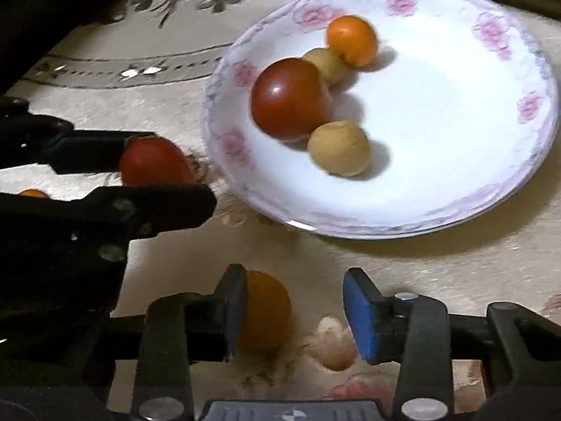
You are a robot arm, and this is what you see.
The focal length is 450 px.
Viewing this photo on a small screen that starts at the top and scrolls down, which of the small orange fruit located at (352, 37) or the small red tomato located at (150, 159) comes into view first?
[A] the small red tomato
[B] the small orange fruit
B
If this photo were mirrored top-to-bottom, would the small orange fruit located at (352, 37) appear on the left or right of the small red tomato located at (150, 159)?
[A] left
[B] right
B
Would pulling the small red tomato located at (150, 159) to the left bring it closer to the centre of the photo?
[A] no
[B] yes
A
